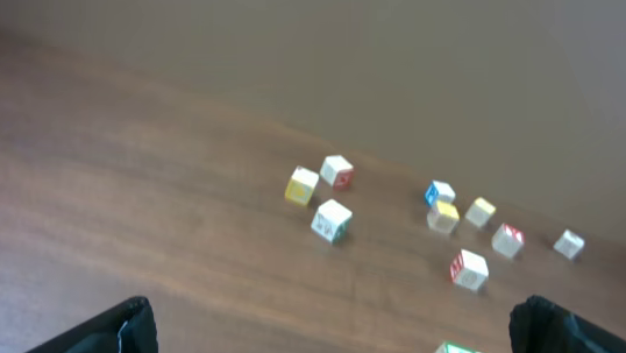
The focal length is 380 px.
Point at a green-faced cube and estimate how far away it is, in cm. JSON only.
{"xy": [333, 216], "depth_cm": 41.0}
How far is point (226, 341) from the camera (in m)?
0.277
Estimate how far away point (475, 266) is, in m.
0.424
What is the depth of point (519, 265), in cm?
52.2
